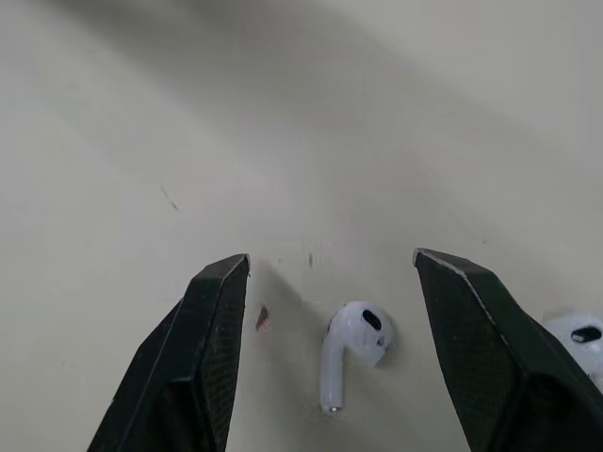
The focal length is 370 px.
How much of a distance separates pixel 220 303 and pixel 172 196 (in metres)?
0.065

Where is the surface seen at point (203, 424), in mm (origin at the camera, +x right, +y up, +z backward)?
(-17, -34, -63)

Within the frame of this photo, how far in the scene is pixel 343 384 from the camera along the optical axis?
0.101m

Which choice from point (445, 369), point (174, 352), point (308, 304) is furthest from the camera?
point (308, 304)

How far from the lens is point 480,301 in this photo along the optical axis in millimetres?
68

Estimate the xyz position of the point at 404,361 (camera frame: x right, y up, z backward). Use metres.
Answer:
(0.028, -0.037, -0.103)

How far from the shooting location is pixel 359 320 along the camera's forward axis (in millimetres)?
102

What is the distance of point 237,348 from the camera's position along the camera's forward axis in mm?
92

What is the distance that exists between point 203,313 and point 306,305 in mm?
47

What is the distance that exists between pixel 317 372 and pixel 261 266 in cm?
3.5

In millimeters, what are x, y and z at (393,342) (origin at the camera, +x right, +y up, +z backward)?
(26, -33, -105)

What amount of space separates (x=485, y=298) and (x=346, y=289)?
0.048 metres

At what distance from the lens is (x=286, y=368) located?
0.104 m

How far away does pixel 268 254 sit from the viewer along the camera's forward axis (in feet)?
0.382

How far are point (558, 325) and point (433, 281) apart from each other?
42 mm

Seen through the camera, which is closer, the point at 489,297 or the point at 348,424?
the point at 489,297

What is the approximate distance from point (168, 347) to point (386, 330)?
6.2 cm

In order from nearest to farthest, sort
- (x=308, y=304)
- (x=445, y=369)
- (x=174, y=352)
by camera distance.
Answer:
(x=174, y=352), (x=445, y=369), (x=308, y=304)

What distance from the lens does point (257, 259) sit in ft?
0.381

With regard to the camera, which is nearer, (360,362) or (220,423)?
(220,423)

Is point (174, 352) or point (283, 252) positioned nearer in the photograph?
point (174, 352)

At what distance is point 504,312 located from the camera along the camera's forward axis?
66 mm

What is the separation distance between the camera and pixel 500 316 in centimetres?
6.5
